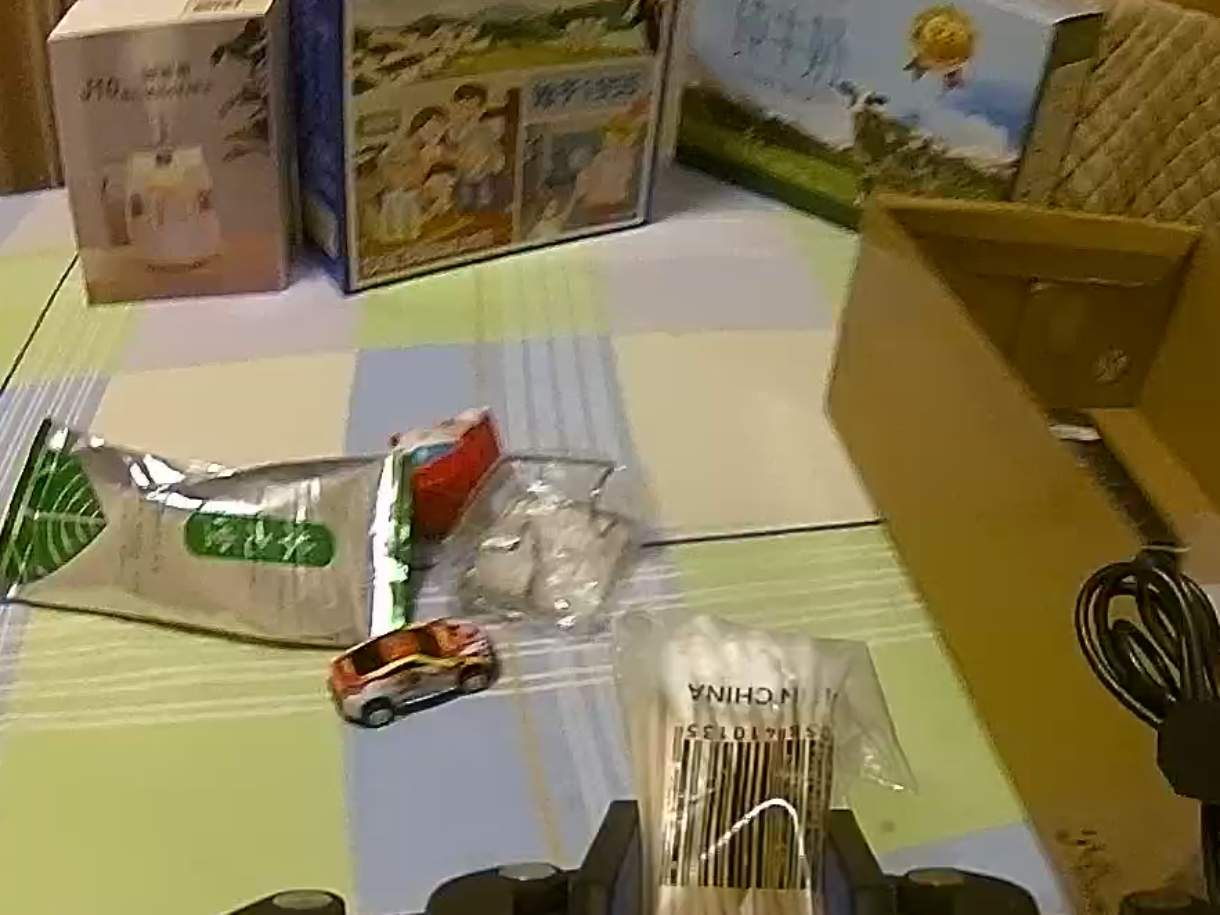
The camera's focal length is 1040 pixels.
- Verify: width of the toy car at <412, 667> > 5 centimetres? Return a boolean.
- False
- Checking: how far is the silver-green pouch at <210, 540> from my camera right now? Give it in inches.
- Approximately 14.7 inches
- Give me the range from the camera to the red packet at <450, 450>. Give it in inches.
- Approximately 16.7 inches
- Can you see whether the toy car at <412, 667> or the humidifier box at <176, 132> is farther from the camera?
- The humidifier box
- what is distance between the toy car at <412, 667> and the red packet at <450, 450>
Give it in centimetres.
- Approximately 10.3 centimetres
